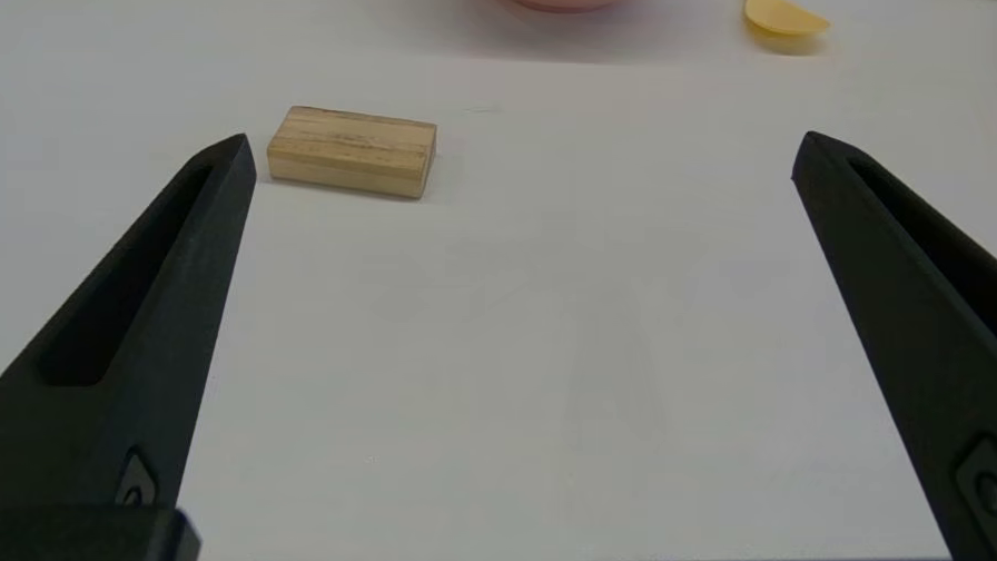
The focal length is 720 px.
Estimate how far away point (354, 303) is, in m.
0.24
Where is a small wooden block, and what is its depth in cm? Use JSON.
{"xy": [352, 150], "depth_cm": 27.3}
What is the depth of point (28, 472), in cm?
6.3
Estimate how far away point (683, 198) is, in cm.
28.4
